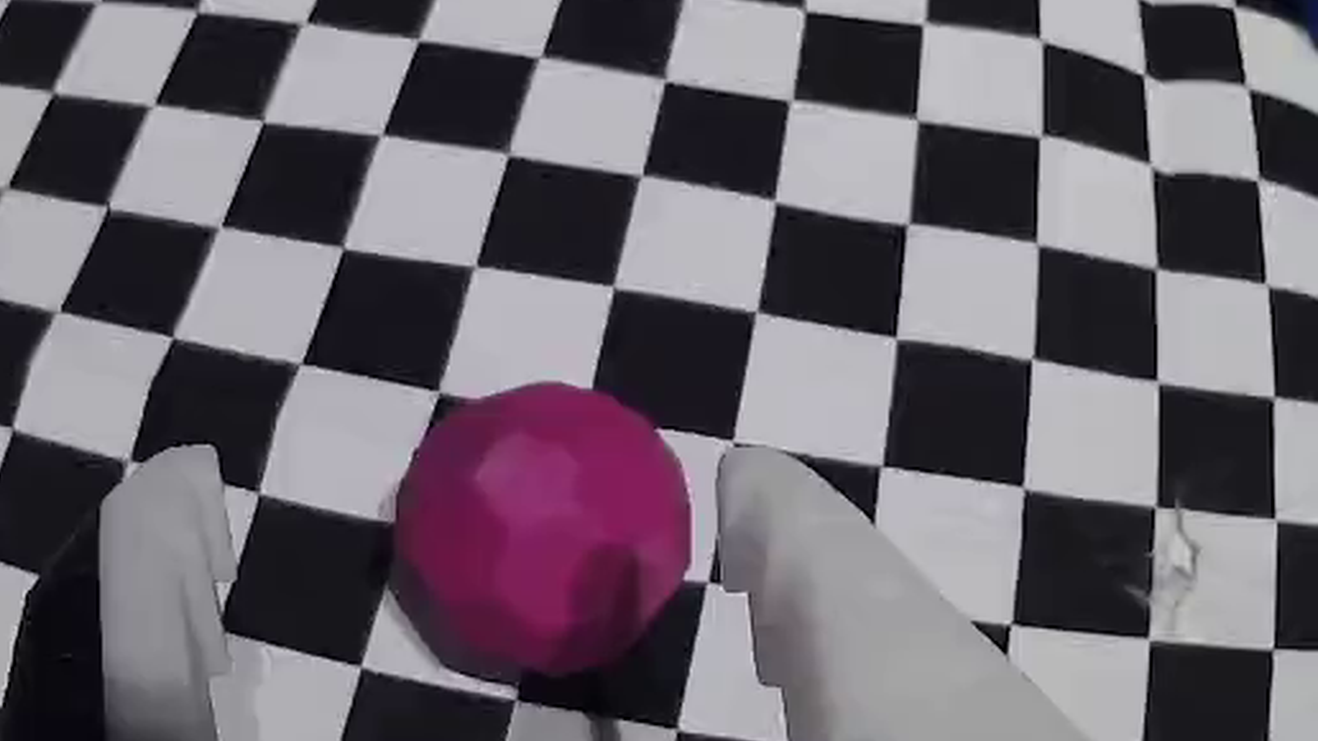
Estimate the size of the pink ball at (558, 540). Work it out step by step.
Real size ≈ 3.3 cm
Edge pixels: (467, 404), (629, 646)
Size in the image = √((629 - 467)² + (646 - 404)²) = 291 px
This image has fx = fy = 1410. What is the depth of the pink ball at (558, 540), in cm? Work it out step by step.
Distance = focal length × real size / size in the image = 1410 × 3.3 / 291 = 16.0 cm
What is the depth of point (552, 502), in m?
0.15
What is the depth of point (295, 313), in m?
0.20
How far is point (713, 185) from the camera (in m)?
0.21
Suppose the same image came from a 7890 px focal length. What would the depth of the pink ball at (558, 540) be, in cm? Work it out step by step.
Distance = focal length × real size / size in the image = 7890 × 3.3 / 291 = 89.5 cm
